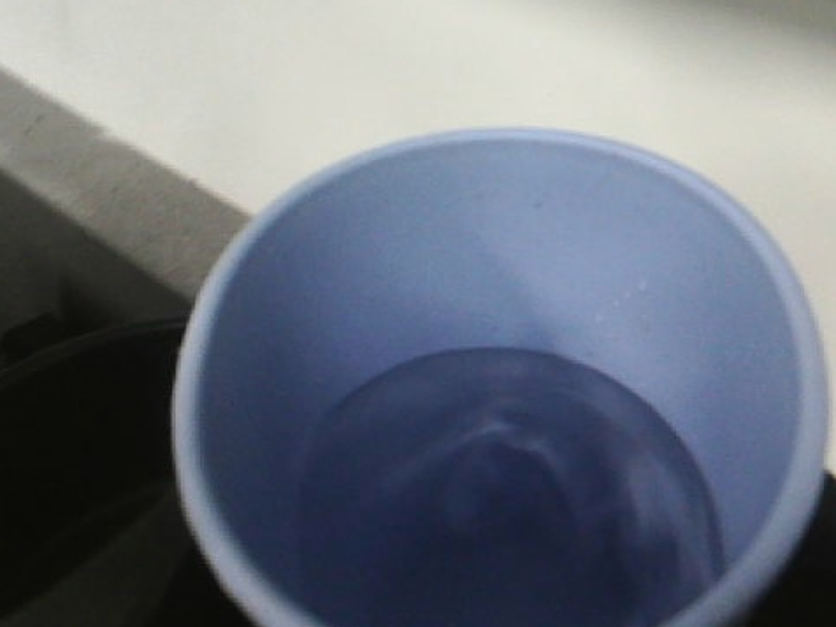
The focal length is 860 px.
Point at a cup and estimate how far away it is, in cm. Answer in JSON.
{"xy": [501, 269], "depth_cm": 13.8}
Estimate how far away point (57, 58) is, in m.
0.72
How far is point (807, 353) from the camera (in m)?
0.10
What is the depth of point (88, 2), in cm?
66.2
